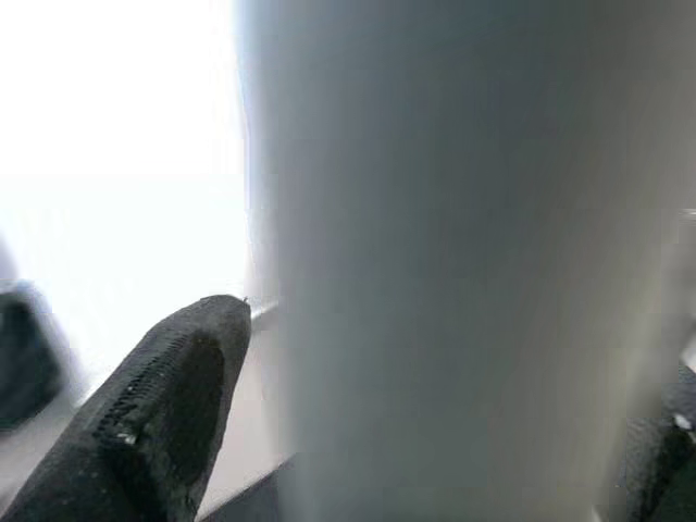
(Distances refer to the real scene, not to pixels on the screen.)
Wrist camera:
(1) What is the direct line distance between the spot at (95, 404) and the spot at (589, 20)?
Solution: My estimate is 12.4 centimetres.
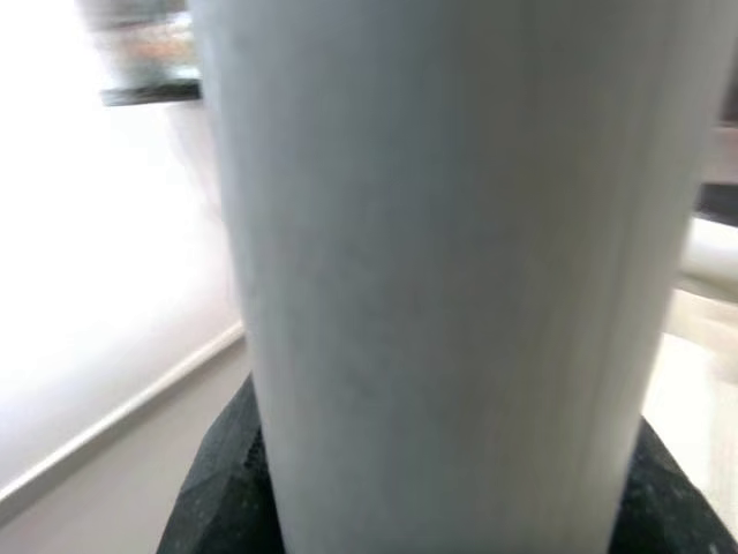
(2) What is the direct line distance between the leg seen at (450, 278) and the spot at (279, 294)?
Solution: My estimate is 2.0 centimetres.
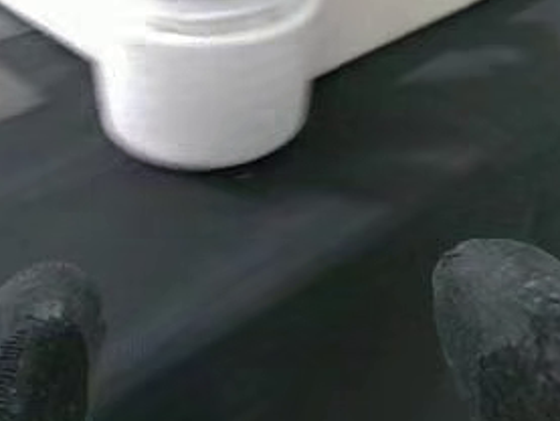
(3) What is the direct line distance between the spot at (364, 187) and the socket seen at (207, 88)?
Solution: My estimate is 4.3 centimetres.
